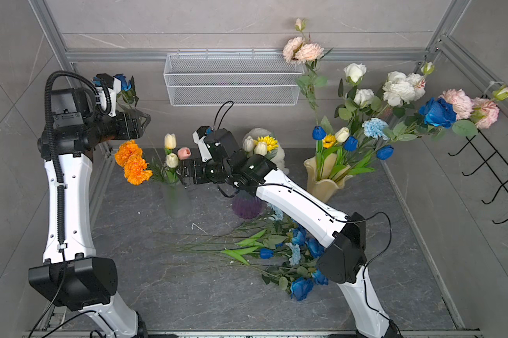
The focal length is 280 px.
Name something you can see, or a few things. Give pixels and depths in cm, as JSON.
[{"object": "clear glass vase", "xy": [178, 200], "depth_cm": 104.4}, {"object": "peach carnation top", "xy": [294, 50], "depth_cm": 82.3}, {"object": "pink carnation pair", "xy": [484, 113], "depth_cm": 66.4}, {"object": "blue tulip right vase", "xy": [385, 153], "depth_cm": 75.5}, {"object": "yellow sunflower centre vase", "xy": [271, 143], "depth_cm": 85.7}, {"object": "blue rose right vase outer", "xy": [436, 112], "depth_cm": 61.0}]
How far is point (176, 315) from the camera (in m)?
0.812
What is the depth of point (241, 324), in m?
0.797
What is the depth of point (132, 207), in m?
1.043
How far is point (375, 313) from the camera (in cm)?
61.7
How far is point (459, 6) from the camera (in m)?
0.819
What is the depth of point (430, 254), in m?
0.976
